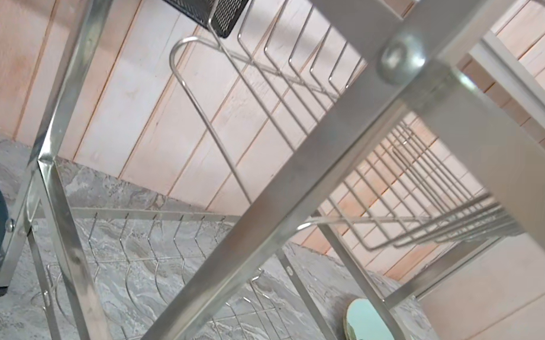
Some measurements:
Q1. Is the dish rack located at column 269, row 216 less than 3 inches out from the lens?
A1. no

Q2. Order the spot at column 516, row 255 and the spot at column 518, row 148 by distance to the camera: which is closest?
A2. the spot at column 518, row 148

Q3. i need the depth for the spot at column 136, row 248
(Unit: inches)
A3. approximately 17.5 inches

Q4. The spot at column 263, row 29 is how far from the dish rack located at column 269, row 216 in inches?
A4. approximately 15.5 inches

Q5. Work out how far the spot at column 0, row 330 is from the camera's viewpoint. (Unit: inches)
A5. approximately 11.2 inches

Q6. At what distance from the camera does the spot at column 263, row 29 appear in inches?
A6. approximately 18.8 inches

